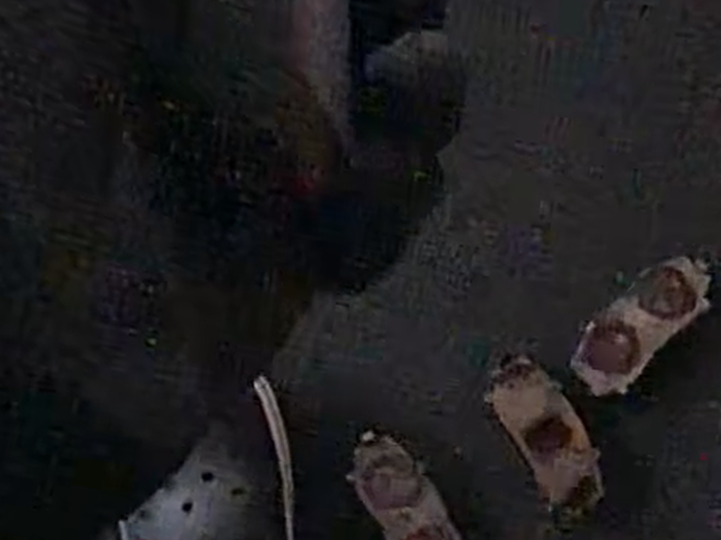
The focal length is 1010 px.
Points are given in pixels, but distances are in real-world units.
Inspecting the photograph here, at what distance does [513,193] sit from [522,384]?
146 mm

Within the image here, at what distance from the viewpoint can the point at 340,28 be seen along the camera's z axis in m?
0.74

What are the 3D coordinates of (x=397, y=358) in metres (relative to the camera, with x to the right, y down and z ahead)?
(0.027, 0.066, 0.764)

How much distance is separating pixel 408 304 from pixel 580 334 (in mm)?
135

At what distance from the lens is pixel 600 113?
2.501ft

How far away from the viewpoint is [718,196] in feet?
2.46

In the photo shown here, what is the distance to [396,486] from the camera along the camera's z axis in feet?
2.47

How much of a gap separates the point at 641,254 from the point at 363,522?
29.3 cm

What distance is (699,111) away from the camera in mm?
749

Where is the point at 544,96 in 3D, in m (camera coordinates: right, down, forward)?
(0.137, -0.129, 0.767)

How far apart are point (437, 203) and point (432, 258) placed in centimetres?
4.1

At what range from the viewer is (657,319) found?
0.76 metres

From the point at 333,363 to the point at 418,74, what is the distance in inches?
8.60

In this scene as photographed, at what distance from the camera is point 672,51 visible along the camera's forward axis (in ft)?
2.44

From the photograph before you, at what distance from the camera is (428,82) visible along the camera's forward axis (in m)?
0.76

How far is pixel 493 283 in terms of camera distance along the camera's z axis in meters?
0.77

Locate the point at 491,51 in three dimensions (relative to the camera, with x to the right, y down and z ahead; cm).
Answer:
(9.7, -15.8, 76.3)

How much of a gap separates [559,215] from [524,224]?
0.03 meters
